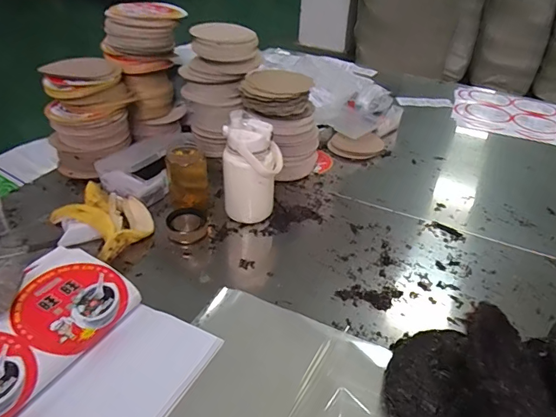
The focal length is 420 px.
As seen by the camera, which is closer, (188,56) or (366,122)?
(188,56)

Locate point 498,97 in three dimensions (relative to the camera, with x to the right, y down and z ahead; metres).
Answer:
(0.829, -0.418, 1.515)

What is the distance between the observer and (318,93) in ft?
4.615

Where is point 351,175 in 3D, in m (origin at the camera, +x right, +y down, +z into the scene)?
(0.187, -0.083, 1.051)

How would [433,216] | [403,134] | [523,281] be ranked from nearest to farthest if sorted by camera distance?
[523,281] → [433,216] → [403,134]

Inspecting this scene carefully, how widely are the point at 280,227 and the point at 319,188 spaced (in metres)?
0.177

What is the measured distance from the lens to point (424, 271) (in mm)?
773

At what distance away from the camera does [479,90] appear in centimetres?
154.9

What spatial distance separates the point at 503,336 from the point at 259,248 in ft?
1.727

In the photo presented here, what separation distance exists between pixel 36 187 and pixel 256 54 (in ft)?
1.837

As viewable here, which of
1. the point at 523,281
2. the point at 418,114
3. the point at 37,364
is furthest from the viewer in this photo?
the point at 418,114

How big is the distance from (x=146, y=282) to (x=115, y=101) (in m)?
0.409

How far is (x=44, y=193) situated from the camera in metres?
0.930

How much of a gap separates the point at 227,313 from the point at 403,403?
0.294 m

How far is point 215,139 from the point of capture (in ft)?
3.411

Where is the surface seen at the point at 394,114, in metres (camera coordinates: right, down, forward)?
(0.348, -0.279, 1.223)

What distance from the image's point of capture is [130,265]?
0.761 metres

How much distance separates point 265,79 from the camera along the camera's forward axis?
89.8cm

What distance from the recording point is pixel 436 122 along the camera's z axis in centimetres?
132.9

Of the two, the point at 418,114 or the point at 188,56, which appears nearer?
the point at 188,56

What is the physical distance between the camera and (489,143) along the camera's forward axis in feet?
3.982

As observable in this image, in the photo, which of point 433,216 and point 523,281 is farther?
point 433,216

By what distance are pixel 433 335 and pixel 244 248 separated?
0.453 metres
